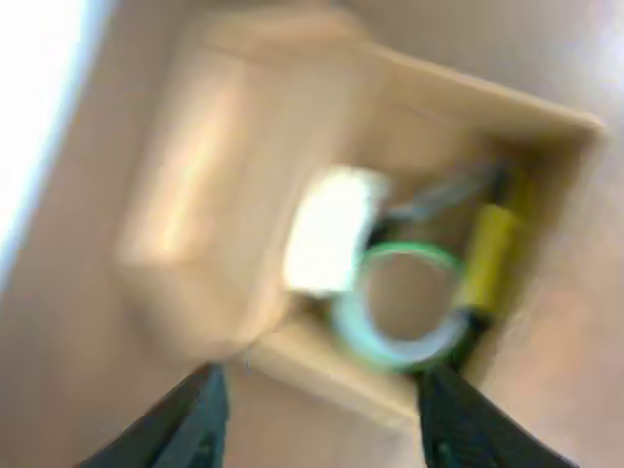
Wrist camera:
Query: How far from the camera would you say the white roll at pixel 333,232 is in millimeters? No need to be exact. Number only.
Result: 296
Query: If I drew a straight line from point 416,235 to the white roll at pixel 333,232, how long would it be in millimeters? No need to be exact. Number only.
Result: 86
Query: What's the range from the camera to the green roll at pixel 402,306 in millimeters? No need to be exact. Number only.
Result: 342
Query: Is the box at pixel 241,195 less than 200 millimetres out from the lens? Yes or no?
Result: No
Query: How far is point 521,77 from where the picture was taken in millimeters? No need to be exact. Number only.
Result: 325
